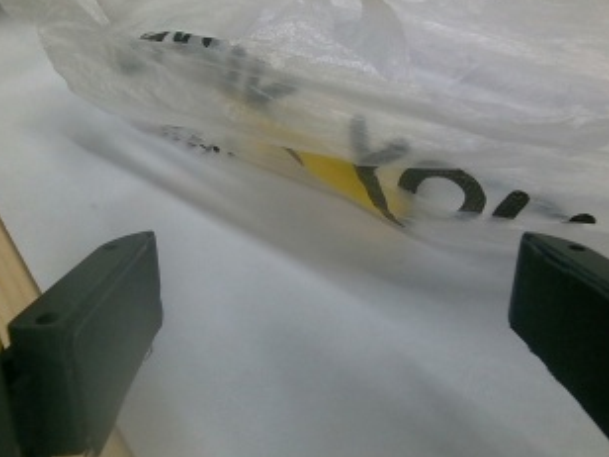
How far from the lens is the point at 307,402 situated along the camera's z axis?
134mm

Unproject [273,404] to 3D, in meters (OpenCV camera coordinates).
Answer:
(-0.010, 0.055, 0.135)

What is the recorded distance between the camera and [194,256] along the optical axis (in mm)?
179

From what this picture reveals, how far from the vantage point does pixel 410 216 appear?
0.530 ft

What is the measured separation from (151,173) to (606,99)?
0.23 meters

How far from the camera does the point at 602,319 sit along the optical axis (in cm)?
7.1

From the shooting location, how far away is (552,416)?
0.12 m

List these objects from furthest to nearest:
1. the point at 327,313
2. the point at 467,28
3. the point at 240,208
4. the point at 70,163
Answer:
the point at 467,28 → the point at 70,163 → the point at 240,208 → the point at 327,313

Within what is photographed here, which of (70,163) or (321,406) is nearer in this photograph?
(321,406)

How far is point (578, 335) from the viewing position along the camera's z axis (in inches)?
3.02

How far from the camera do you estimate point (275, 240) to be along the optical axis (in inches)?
7.03

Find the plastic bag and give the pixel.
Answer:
(432,97)

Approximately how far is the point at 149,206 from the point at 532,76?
0.21m

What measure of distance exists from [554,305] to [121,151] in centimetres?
21.9

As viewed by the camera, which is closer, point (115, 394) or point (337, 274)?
point (115, 394)

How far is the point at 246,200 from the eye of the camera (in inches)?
7.72

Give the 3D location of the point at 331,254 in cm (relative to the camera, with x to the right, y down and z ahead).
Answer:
(1.0, 1.0, 17.1)

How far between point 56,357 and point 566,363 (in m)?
0.09
